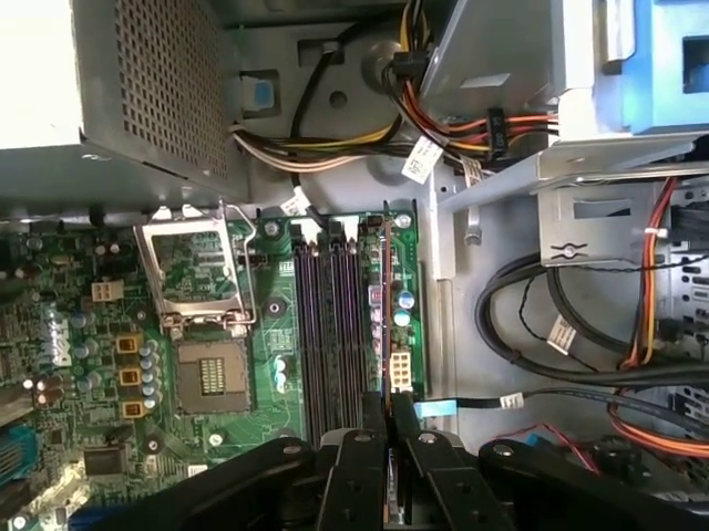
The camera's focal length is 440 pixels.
**Question:** Tell me how far into the scene the empty chip socket at pixel (x=213, y=377) sits, measured from the camera. Tell me briefly.
**Answer:** Somewhere near 24.4 cm.

**Question:** Tell me how far into the scene the surface at (x=356, y=215) sits, measured from the camera. Tell me briefly.
**Answer:** Roughly 23.9 cm.

**Question:** The surface at (x=410, y=272) and the surface at (x=372, y=462): which one is nearer to the camera? Answer in a sentence.
**Answer:** The nearer one is the surface at (x=372, y=462).

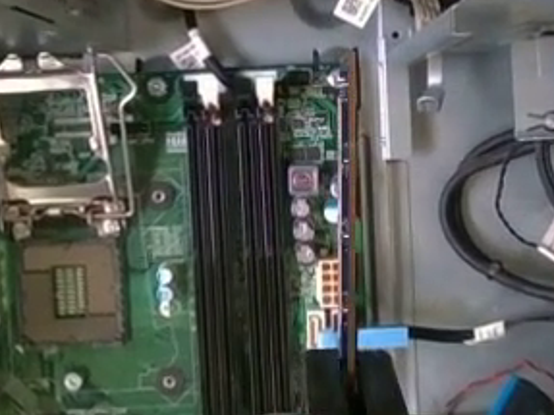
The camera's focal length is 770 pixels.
**Question:** Tell me how far into the scene the surface at (x=2, y=31) sits, measured from the camera. Tell me briefly.
**Answer:** Somewhere near 22.5 cm.

**Question:** Tell me how far into the scene the CPU socket at pixel (x=72, y=292) sits, measured from the camera. Tell me briefly.
**Answer:** Roughly 31.2 cm.

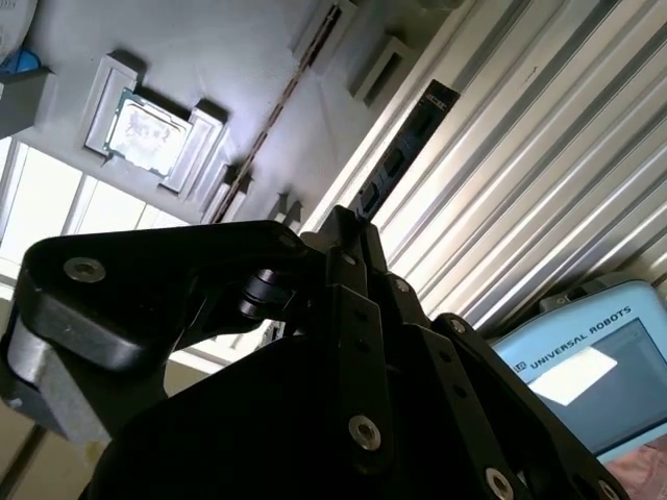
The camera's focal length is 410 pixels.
**Question:** Tell me how far into the scene the ram at pixel (x=400, y=150) sits, measured from the camera. Tell me briefly.
**Answer:** Somewhere near 13.3 cm.

**Question:** Tell me how far into the scene the surface at (x=271, y=273) sits, measured from the camera. Tell me briefly.
**Answer:** Roughly 10.5 cm.

